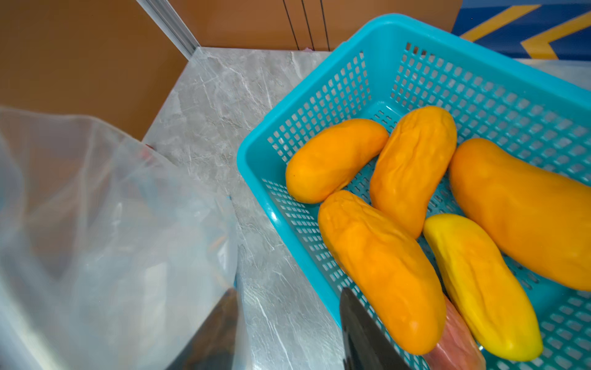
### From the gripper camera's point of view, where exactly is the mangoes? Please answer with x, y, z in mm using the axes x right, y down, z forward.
(77, 67, 175)

